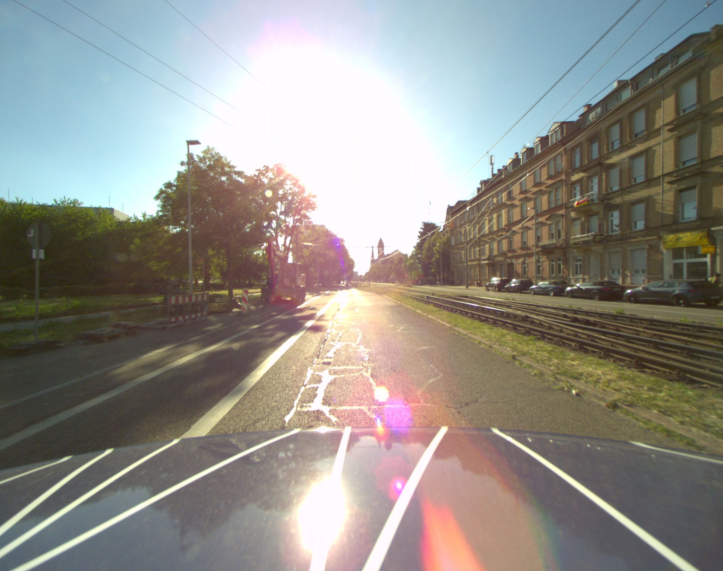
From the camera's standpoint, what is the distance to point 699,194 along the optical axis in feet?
63.1

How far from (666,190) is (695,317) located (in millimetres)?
14920

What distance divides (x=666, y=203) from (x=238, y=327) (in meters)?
29.1

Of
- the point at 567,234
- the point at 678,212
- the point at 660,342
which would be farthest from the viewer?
the point at 567,234

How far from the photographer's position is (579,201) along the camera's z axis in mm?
27499

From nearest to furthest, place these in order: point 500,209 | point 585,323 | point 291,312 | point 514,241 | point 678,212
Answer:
point 585,323, point 291,312, point 678,212, point 514,241, point 500,209

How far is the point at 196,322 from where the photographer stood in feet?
36.3

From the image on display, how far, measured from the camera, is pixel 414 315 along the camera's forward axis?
41.1ft

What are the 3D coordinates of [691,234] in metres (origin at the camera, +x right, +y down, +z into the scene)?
(21.20, -3.33, 19.58)

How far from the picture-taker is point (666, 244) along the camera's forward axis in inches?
831

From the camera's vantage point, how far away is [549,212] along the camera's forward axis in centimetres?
3331

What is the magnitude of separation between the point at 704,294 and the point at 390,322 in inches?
672

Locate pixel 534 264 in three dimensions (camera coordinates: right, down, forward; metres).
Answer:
(20.96, -2.61, 36.06)

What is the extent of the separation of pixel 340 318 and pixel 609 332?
9.07 m

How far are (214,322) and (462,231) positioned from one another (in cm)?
5621

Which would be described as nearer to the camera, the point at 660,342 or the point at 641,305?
the point at 660,342

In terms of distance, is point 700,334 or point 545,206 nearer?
point 700,334

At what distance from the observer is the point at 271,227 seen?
120ft

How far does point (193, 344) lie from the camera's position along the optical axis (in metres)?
7.96

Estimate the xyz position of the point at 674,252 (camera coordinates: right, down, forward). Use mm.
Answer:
(22058, -2331, 21366)

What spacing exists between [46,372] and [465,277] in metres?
59.1

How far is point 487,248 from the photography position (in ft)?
158

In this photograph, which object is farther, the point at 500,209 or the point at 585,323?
the point at 500,209
